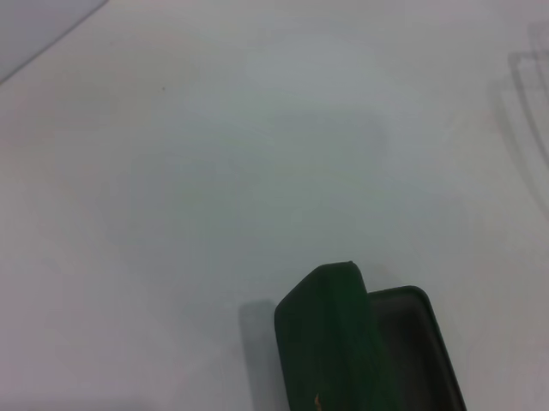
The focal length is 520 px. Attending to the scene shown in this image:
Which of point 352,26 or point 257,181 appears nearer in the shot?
point 257,181

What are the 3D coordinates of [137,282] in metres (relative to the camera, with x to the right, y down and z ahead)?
(-0.069, 0.039, 0.274)

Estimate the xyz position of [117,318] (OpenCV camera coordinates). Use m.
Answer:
(-0.077, 0.056, 0.265)

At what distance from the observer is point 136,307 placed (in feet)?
0.880

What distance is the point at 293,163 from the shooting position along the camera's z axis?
31.0cm

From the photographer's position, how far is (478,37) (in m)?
0.359

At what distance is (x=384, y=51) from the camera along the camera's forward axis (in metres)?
0.349

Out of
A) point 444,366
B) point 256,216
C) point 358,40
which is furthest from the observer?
point 358,40

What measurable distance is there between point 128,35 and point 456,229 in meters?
0.239

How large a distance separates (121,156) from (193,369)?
13.0 cm

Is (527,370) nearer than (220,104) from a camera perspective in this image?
Yes

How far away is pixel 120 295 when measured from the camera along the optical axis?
0.271m

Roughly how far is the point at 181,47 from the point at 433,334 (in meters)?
0.232

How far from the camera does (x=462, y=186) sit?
1.013 feet

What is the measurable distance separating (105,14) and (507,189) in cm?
27.8

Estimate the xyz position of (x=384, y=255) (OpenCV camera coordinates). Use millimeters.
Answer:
(64, 26, 288)

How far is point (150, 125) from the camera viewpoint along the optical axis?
1.036ft

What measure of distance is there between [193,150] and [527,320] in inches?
8.11

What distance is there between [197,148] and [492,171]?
0.579 ft

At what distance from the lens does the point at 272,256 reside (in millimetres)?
284

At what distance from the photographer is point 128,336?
0.262 metres

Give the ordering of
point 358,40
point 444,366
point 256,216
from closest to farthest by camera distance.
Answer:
1. point 444,366
2. point 256,216
3. point 358,40
